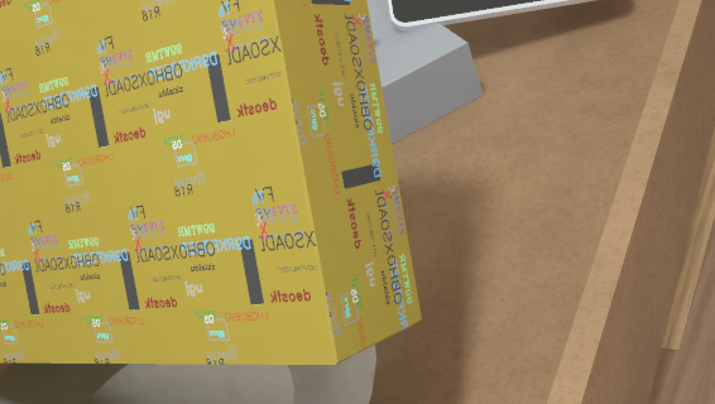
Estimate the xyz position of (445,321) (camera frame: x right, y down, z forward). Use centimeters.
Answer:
(4.3, 5.8, 44.6)

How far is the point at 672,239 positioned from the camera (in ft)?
1.345

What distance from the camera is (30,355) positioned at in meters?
0.418

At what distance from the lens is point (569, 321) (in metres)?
0.420

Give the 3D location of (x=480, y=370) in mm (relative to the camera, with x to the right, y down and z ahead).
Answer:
(56, 76, 415)

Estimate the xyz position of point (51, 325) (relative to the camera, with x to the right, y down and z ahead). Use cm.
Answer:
(-13.6, 5.5, 40.5)

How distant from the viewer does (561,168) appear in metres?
0.506

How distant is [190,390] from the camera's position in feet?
1.513

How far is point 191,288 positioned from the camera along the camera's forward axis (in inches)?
13.80

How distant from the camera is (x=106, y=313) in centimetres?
38.2

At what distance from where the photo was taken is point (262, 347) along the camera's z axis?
0.334 meters

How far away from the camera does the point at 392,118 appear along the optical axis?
0.569 metres

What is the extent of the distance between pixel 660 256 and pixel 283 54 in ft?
0.619
